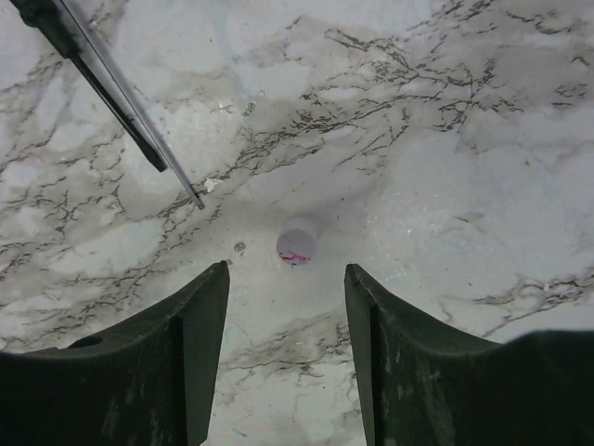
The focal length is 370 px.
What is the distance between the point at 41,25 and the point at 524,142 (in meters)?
0.234

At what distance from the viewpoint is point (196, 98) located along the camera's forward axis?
180 millimetres

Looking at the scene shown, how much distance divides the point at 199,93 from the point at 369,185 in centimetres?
9.7

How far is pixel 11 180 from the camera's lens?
0.651 ft

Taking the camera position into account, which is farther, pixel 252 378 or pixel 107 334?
pixel 252 378

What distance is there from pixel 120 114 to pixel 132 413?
0.508 feet

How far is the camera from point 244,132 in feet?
0.603

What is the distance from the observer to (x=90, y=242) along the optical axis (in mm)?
207

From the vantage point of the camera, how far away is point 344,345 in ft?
0.713

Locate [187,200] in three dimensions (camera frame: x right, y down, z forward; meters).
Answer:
(-0.061, -0.014, 0.196)

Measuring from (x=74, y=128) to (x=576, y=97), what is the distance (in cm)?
24.9

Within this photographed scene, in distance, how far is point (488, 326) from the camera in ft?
0.683

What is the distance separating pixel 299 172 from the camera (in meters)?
0.188

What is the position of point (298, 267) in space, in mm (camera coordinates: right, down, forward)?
(-1, 23, 204)

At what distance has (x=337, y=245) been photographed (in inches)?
7.82

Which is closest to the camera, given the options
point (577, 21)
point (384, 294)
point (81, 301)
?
point (384, 294)

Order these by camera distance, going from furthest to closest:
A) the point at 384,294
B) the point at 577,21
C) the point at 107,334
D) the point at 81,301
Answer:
the point at 81,301 > the point at 577,21 > the point at 384,294 > the point at 107,334

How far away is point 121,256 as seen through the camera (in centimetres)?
20.8

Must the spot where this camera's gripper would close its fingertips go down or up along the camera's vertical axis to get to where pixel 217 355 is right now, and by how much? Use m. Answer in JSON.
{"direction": "down", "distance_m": 0.027}

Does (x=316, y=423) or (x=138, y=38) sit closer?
(x=138, y=38)

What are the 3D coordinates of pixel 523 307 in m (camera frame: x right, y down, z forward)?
(0.126, 0.046, 0.203)

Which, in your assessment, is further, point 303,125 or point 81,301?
point 81,301

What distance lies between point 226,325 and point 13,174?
0.476ft

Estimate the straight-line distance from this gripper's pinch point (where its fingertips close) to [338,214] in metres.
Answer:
0.057

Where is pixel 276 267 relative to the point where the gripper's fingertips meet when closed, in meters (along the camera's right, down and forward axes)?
(-0.007, 0.004, 0.056)

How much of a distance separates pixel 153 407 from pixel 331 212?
0.442ft

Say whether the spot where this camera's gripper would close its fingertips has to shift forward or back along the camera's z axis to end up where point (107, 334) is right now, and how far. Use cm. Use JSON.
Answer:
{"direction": "back", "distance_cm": 6.8}
